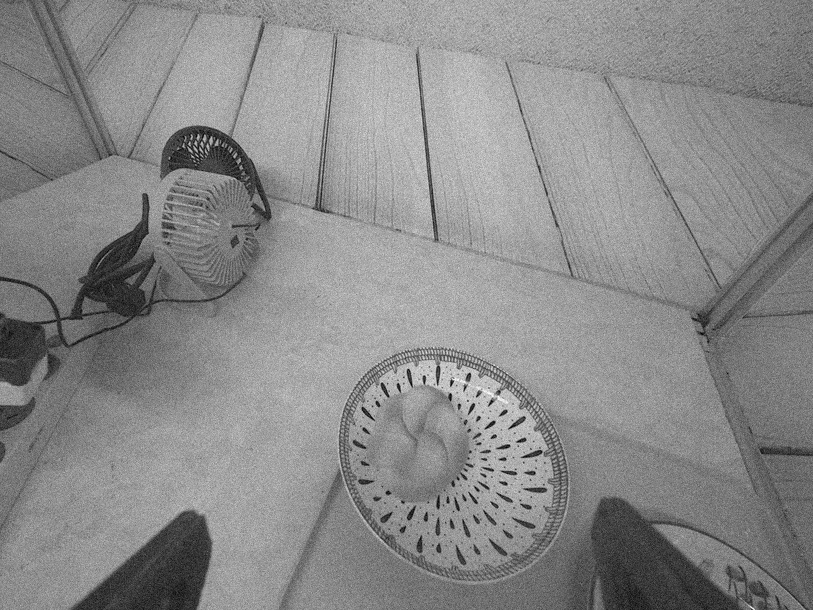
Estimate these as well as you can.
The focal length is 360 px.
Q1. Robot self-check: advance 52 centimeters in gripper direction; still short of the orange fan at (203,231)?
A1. No

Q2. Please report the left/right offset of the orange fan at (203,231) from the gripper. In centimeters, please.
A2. Roughly 20.3 centimeters left for the orange fan at (203,231).

